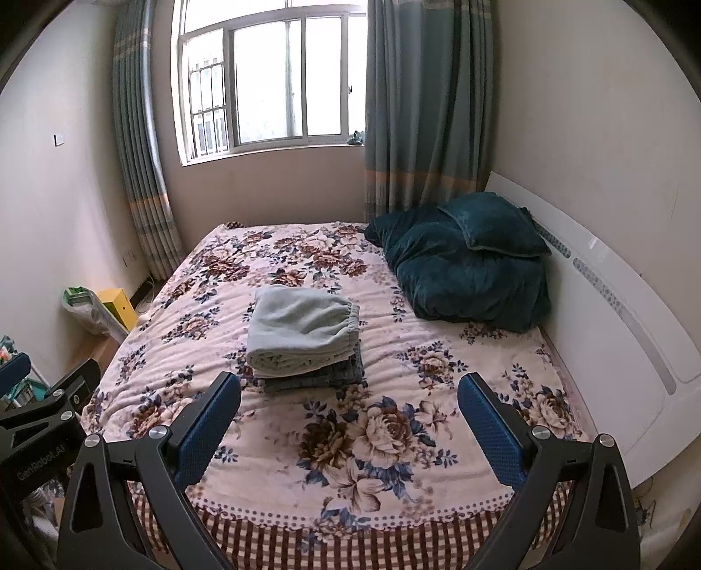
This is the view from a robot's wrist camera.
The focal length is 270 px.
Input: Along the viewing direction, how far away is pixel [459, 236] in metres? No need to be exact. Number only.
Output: 1.0
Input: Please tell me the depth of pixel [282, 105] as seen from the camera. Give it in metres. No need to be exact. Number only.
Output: 1.6
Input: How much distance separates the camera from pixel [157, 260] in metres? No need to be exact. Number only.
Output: 2.1
